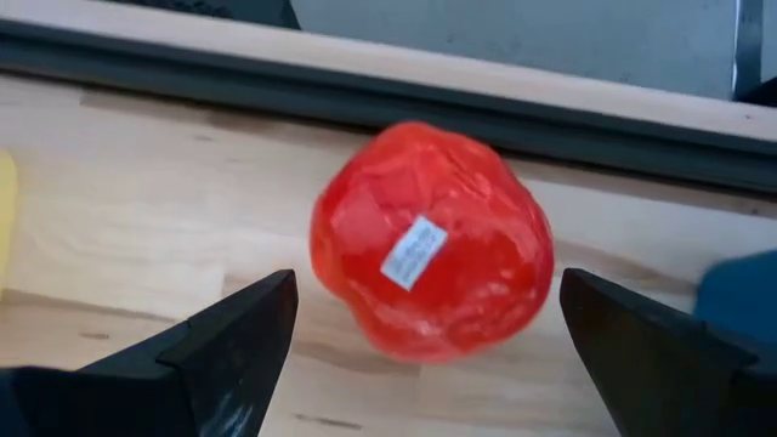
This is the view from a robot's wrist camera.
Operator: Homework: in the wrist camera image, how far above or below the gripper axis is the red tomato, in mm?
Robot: Nudge it 11mm up.
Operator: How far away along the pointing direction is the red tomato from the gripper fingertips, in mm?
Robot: 5mm ahead.
